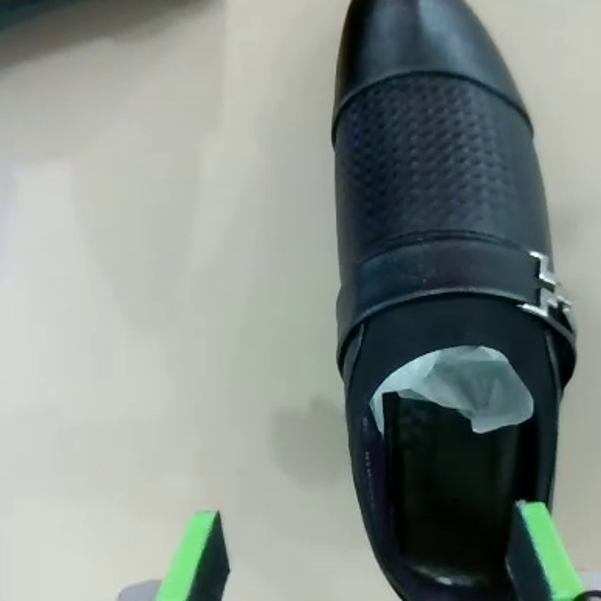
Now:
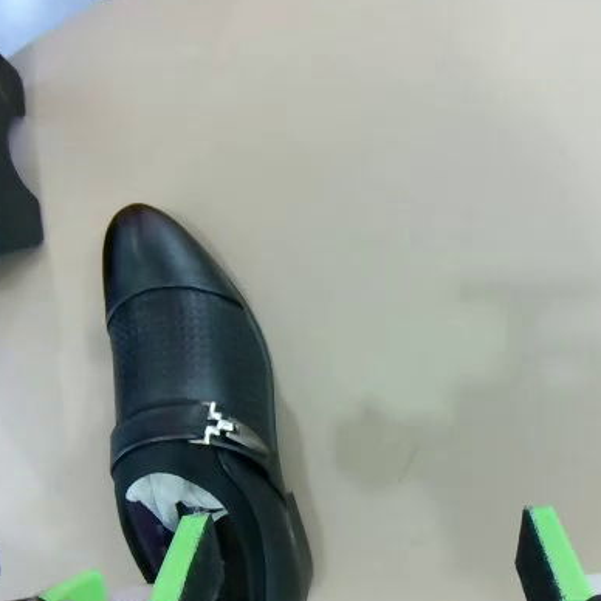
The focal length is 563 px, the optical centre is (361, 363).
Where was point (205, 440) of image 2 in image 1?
[542, 310]
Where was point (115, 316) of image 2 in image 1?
[357, 101]
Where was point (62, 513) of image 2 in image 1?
[151, 369]
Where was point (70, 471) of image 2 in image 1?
[182, 311]
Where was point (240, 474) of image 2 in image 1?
[556, 372]
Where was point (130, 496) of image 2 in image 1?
[392, 375]
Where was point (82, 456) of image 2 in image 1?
[210, 292]
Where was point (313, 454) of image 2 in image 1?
hidden
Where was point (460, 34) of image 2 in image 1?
out of view
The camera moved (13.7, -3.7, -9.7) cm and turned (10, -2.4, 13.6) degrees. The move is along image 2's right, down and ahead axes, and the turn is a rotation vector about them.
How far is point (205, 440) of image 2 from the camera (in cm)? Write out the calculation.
Match in image 1: (542, 310)
Lens distortion: too large to triangulate
Depth ≈ 26.4 cm
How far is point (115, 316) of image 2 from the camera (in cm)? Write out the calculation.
Match in image 1: (357, 101)
Lens distortion: too large to triangulate
Depth ≈ 31.5 cm
